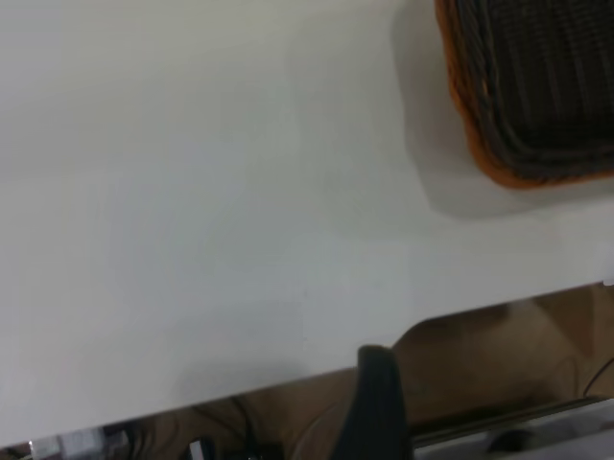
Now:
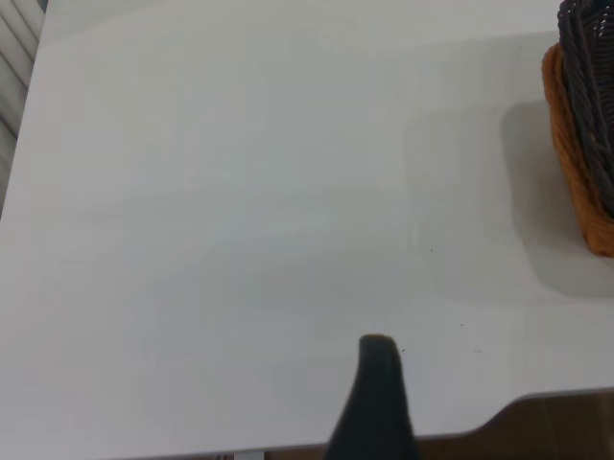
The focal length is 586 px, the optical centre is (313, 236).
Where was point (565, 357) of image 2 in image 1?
[458, 283]
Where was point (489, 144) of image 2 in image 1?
[381, 56]
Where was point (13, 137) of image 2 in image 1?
out of view
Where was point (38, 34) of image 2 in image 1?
out of view
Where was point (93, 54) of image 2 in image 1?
out of view
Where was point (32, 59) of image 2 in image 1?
out of view
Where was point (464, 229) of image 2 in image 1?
[360, 159]
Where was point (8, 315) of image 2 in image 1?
out of view
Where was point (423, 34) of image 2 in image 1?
out of view
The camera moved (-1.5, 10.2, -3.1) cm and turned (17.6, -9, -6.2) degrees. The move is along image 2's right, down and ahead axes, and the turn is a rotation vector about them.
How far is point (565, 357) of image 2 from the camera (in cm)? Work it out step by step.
Same point in image 1: (458, 283)
Lens distortion: small
Corrected for the turn = (458, 283) rotated by (-17.6, 9, 6.2) degrees = (561, 507)
Disparity in y = 507 - 357 = 150 px
Pixels from centre = 507 - 236 = 271 px
Depth = (focal length * move down - pixels from centre * move ahead) / disparity = (586 * 10.2 - 271 * (-3.1)) / 150 = (5977.2 - (-840.1)) / 150 = 6817.3 / 150 = 45.4 cm
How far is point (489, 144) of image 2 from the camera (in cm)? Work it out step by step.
Same point in image 1: (381, 56)
Lens distortion: small
Corrected for the turn = (381, 56) rotated by (-17.6, 9, 6.2) degrees = (482, 252)
Disparity in y = 252 - 144 = 108 px
Pixels from centre = 252 - 236 = 16 px
Depth = (focal length * move down - pixels from centre * move ahead) / disparity = (586 * 10.2 - 16 * (-3.1)) / 108 = (5977.2 - (-49.6)) / 108 = 6026.8 / 108 = 55.8 cm
